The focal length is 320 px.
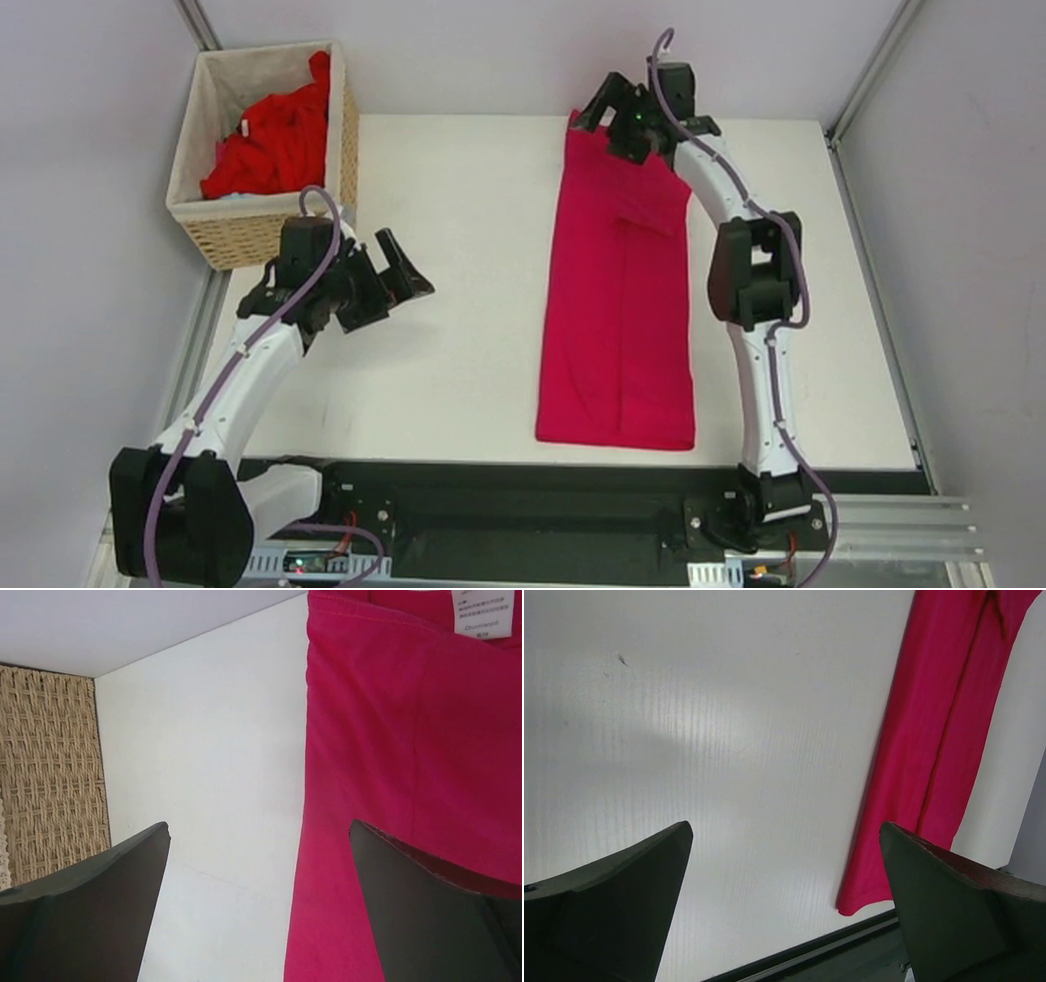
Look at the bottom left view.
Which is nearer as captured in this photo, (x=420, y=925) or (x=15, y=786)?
(x=420, y=925)

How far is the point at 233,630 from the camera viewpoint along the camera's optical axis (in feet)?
0.967

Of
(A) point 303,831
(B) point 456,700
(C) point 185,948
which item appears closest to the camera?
(B) point 456,700

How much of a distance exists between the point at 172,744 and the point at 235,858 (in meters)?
0.156

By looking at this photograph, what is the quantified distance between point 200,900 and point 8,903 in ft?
1.065

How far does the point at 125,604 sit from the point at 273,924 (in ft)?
1.008

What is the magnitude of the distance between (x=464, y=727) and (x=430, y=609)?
0.073m

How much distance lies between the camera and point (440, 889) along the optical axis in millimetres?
75

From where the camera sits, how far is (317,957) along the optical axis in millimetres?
256

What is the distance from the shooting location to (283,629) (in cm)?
25.8

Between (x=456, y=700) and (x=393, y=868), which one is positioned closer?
(x=393, y=868)

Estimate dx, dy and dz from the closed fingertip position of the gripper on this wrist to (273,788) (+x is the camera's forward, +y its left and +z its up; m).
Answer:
(0.128, -0.012, 0.019)

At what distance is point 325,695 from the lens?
23.3 cm

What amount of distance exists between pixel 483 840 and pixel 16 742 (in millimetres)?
530

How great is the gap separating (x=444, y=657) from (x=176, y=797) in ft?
0.977

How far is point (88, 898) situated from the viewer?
0.080m

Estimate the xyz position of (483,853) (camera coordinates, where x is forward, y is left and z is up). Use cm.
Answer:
(17.6, -12.4, -3.6)

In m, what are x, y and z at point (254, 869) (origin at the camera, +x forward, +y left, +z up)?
(0.301, 0.007, -0.075)

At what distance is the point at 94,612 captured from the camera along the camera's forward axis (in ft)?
0.924

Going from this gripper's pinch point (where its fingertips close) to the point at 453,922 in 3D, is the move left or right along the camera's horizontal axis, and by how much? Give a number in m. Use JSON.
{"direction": "right", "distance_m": 0.044}

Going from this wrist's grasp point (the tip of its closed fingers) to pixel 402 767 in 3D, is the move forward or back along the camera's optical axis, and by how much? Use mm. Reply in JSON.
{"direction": "forward", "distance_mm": 52}

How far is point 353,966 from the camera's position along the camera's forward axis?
0.234 metres

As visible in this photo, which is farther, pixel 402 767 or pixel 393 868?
pixel 402 767

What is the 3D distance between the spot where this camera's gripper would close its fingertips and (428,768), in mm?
115

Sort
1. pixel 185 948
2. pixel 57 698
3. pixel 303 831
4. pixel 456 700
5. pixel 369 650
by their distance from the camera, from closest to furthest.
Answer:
pixel 456 700, pixel 369 650, pixel 303 831, pixel 185 948, pixel 57 698

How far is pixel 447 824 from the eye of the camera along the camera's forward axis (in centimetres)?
18.7

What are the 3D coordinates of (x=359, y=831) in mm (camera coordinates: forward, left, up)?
(137, -42, -18)
